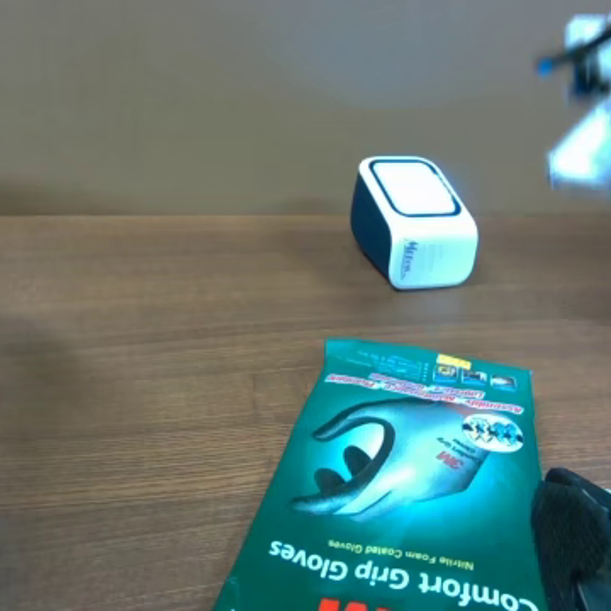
- Before grasping the white barcode scanner, should you move the gripper right?
- Yes
- sideways + vertical offset from gripper axis to the green glove pack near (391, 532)
- Right by 64 millimetres, down by 134 millimetres
- How much approach distance remains between the fingertips and the green glove pack?
- ~113 millimetres
- Looking at this photo, what's the depth of the white barcode scanner?
- ~479 millimetres
